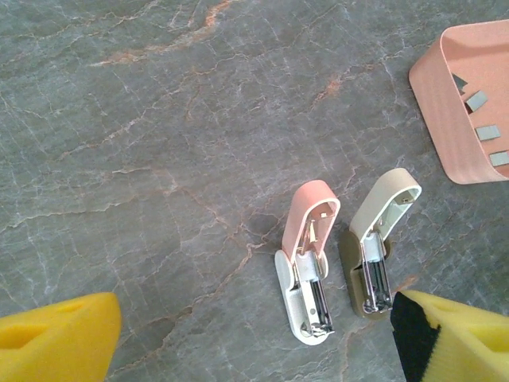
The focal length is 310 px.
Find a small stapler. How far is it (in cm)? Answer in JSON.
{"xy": [301, 262], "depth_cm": 20.2}
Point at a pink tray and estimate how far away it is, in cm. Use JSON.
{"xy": [472, 51], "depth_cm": 30.0}
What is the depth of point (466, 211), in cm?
27.0
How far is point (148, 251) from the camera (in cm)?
20.0
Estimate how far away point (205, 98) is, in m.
0.232
